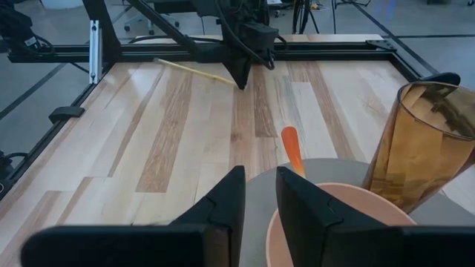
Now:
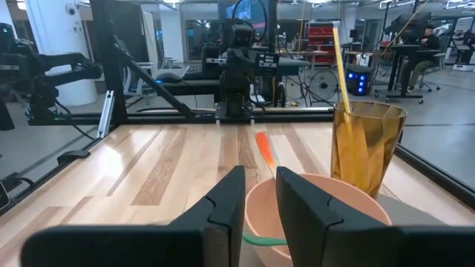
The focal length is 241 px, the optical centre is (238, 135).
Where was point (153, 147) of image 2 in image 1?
[155, 101]
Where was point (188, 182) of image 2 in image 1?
[197, 157]
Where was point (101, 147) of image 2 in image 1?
[96, 99]
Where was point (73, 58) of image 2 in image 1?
out of view
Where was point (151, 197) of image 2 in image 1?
[157, 180]
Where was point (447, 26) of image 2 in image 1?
out of view
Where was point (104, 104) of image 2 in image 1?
[90, 37]
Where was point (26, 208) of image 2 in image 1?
[24, 192]
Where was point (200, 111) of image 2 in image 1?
[208, 42]
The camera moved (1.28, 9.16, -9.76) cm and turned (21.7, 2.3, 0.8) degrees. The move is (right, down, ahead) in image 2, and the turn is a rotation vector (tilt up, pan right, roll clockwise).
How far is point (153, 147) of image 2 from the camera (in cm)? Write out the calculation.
Match in image 1: (155, 101)
Lens distortion: small
With the camera's turn undone = (155, 101) rotated by (-21.7, -2.3, -0.8) degrees = (142, 195)
Shift in y = 195 − 147 = 48 px
Pixels from centre = 195 − 135 = 60 px
Depth = (focal length × move down − pixels from centre × move ahead) / shift = (241 × 9.16 − 60 × (-9.76)) / 48 = (2207.56 − (-585.6)) / 48 = 2793.16 / 48 = 58.2 cm
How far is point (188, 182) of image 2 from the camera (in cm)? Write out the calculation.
Match in image 1: (197, 157)
Lens distortion: small
With the camera's turn undone = (197, 157) rotated by (-21.7, -2.3, -0.8) degrees = (182, 259)
Shift in y = 259 − 182 = 77 px
Pixels from centre = 259 − 135 = 124 px
Depth = (focal length × move down − pixels from centre × move ahead) / shift = (241 × 9.16 − 124 × (-9.76)) / 77 = (2207.56 − (-1210.24)) / 77 = 3417.8 / 77 = 44.4 cm
